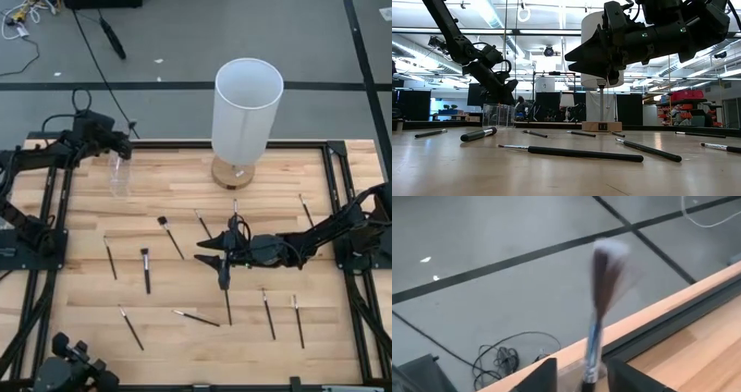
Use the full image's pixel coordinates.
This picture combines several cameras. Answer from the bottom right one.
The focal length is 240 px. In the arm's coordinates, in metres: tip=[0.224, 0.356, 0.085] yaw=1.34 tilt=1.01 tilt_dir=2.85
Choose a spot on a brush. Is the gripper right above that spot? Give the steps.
Brush: at (596, 353)
Spot straight below the gripper: (577, 388)
Error right in the image ≈ 0.008 m
Error up in the image ≈ 0.011 m
Image right, in the arm's axes = (cos(yaw), sin(yaw)) = (cos(1.34), sin(1.34)) = (0.229, 0.973)
Image up, in the arm's axes = (-sin(yaw), cos(yaw)) = (-0.973, 0.229)
Move = error right × image right + error up × image up = 0.008 × (0.229, 0.973) + 0.011 × (-0.973, 0.229) = (-0.009, 0.010) m
Goal = tip + move = (0.224, 0.356) + (-0.009, 0.010) = (0.215, 0.366) m
Distance to move = √((-0.009)² + 0.010²) = 0.013 m
Lined up (within 0.02 m)? 0.013 < 0.02, so yes
